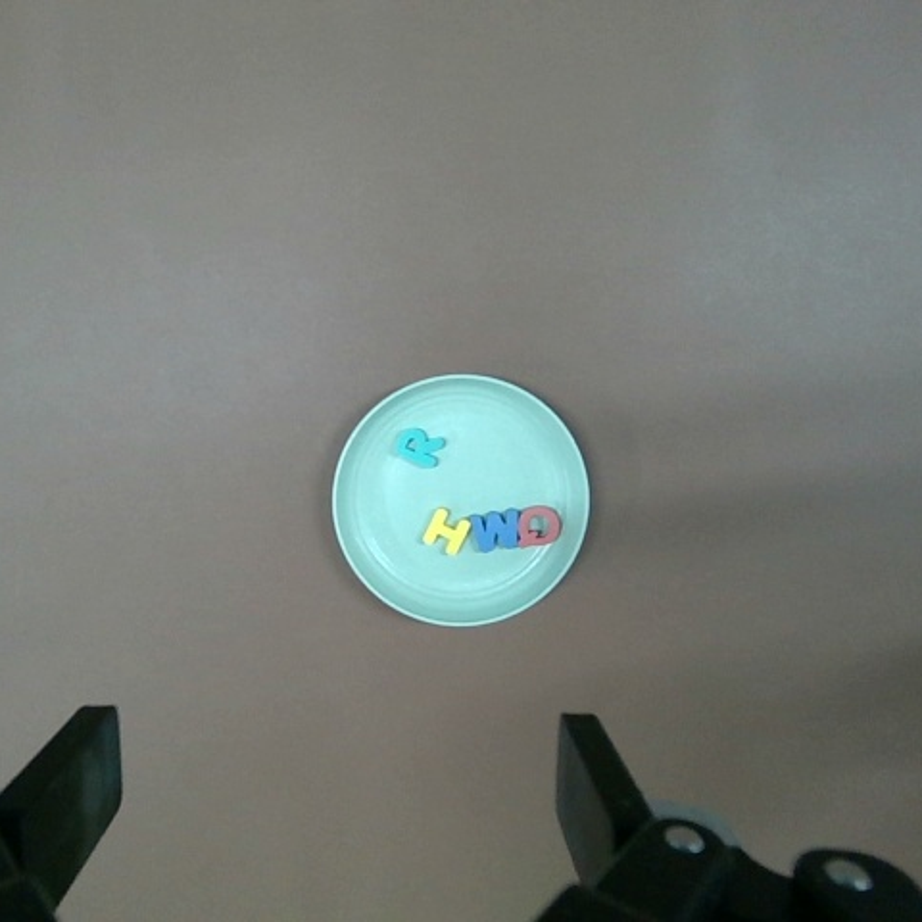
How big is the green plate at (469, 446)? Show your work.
Real size ≈ 20.0 cm
Opposite edges: (333, 500), (588, 500)
Size in pixels = 588 - 333 = 255 px
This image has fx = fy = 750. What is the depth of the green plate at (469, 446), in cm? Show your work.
Distance from the camera = focal length × real size / size in pixels = 750 × 20.0 / 255 = 58.8 cm
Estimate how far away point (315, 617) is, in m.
0.626
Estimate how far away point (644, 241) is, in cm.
57.4
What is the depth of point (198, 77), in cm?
57.5
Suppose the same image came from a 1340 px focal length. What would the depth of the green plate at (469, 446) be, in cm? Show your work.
Distance from the camera = focal length × real size / size in pixels = 1340 × 20.0 / 255 = 105.1 cm
